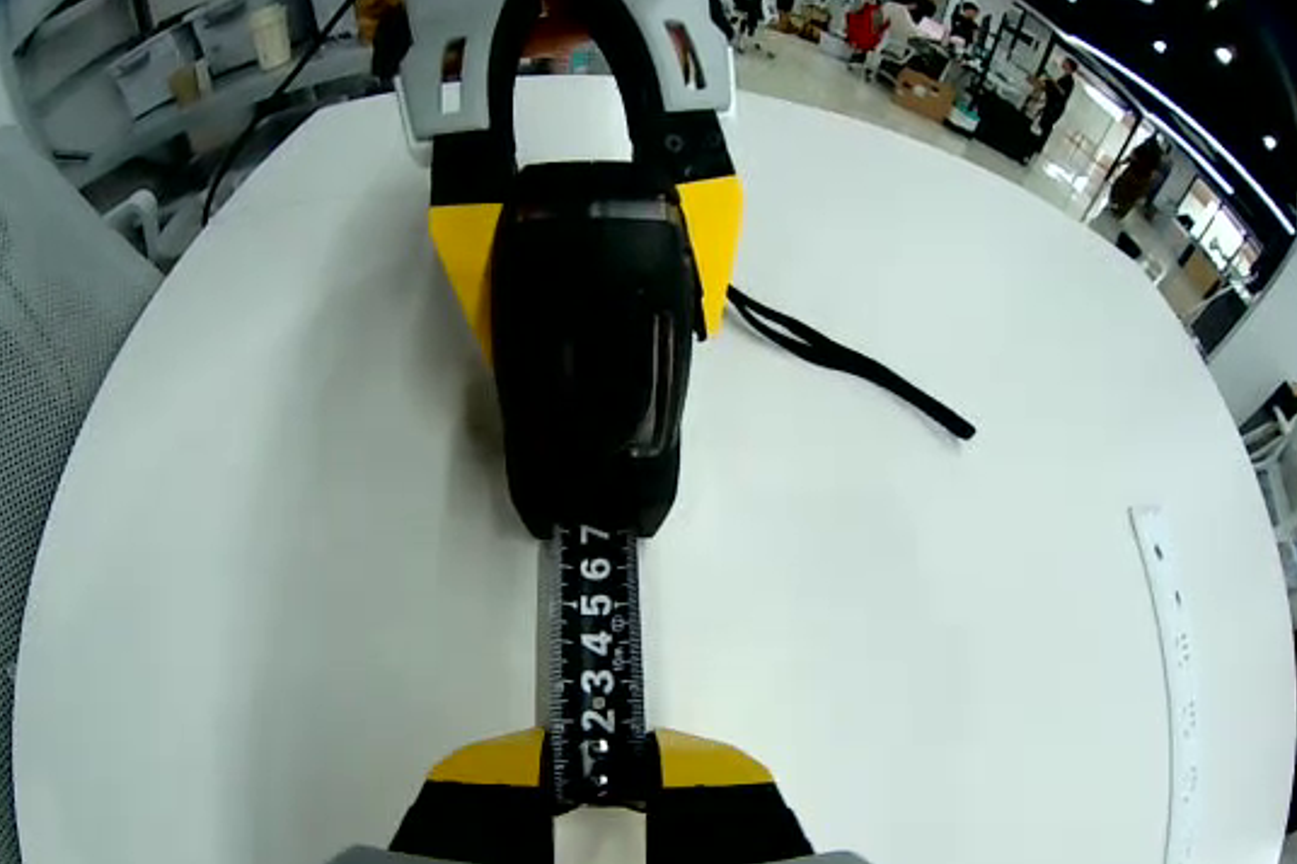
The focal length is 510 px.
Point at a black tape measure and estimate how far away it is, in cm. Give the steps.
Location: (594, 606)
Edges: (550, 665), (642, 665)
Apparent span = 642 − 550 = 92 px
Real span ≈ 2.3 cm
Depth = focal length × real span ÷ apparent span = 510 × 2.3 ÷ 92 = 12.8 cm
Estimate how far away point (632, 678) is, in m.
0.120
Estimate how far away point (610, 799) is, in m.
0.103
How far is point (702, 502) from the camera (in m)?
0.157
